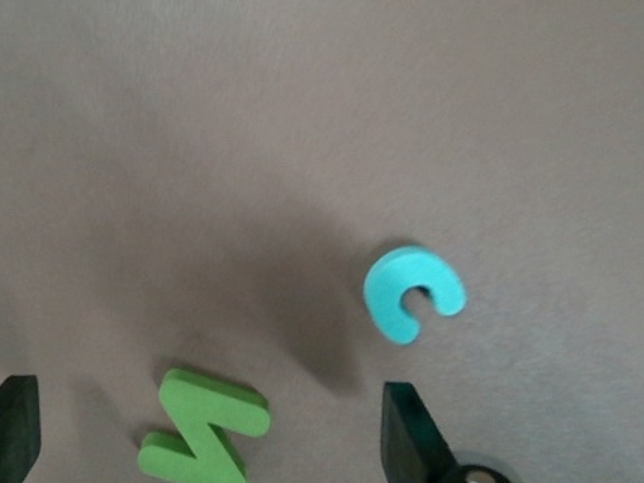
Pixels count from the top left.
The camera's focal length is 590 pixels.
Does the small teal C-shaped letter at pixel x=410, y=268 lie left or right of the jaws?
right
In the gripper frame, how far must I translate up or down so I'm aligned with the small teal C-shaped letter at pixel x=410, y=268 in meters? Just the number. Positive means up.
0.041
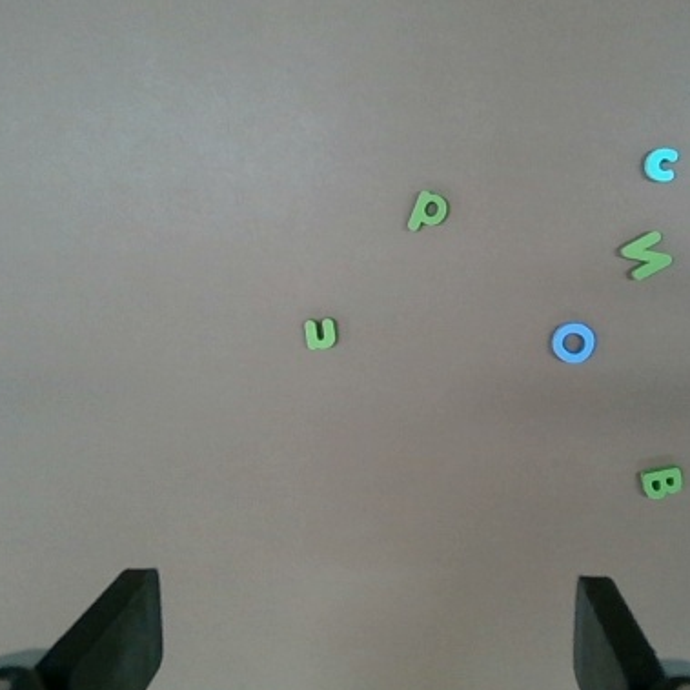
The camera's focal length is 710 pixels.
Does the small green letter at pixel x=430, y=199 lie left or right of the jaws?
right
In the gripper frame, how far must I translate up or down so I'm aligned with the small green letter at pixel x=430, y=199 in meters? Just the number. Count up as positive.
0.139
